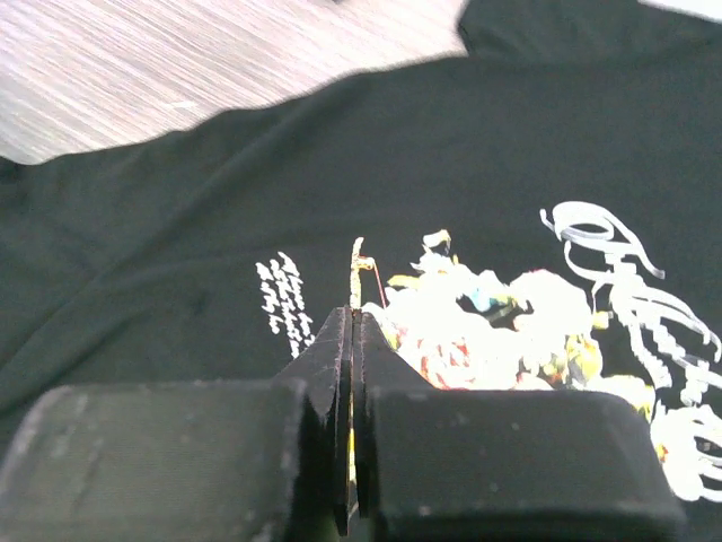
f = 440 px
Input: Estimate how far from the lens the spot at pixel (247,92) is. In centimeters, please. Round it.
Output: 34
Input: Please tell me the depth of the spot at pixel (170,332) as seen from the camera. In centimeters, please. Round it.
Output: 27
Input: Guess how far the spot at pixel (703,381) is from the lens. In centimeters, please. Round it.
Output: 28
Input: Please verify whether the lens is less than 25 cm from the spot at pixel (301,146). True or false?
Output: False
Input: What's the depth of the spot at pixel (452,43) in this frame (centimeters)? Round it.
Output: 38
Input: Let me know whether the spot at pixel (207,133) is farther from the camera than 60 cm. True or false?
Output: False
